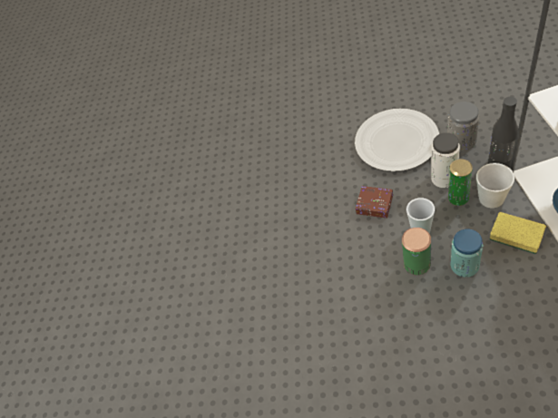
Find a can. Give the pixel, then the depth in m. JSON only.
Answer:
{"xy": [459, 181], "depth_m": 1.258}

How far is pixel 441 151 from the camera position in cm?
127.2

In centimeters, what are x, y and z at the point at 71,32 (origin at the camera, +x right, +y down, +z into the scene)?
(-89.6, -76.6, 229.6)

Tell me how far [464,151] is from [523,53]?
44.4 centimetres

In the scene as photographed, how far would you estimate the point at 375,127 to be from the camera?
155.7cm

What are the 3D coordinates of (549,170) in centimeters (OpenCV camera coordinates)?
(71.0, -10.3, 133.3)

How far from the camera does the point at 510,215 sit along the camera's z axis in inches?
49.61

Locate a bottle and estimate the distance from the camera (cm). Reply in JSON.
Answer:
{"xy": [504, 134], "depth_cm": 126.1}

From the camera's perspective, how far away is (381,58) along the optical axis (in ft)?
5.71

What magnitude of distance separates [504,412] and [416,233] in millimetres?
415

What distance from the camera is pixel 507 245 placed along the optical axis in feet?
4.08

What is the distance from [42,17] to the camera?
2.43 metres

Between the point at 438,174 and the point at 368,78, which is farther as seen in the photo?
the point at 368,78

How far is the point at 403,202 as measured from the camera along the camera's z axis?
1389 mm

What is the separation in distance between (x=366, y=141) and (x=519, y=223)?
0.50m

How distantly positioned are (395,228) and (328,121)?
45.5 cm

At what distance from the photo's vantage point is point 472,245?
3.732 ft

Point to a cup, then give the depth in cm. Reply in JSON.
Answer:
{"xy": [494, 181], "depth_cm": 132.5}
